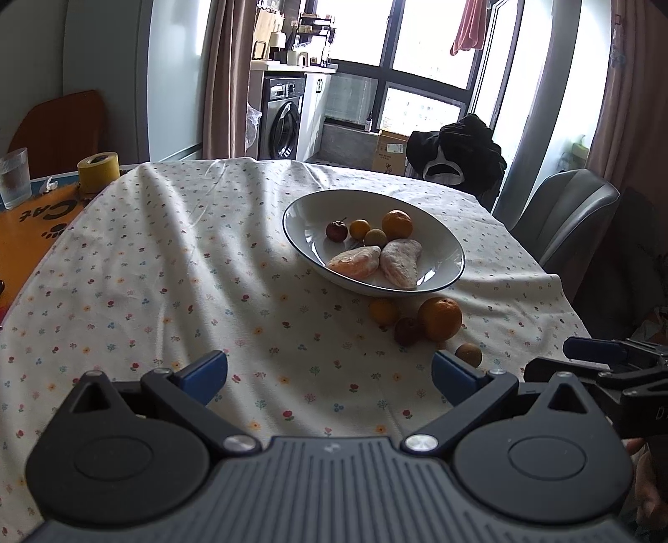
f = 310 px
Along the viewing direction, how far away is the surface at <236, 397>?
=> 0.196 m
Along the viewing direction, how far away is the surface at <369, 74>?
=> 2.358 m
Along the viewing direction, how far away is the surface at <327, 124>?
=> 2.665 m
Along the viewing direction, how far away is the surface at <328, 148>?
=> 2.785 m
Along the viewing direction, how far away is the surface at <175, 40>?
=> 0.708 m
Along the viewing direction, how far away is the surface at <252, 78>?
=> 1.347 m
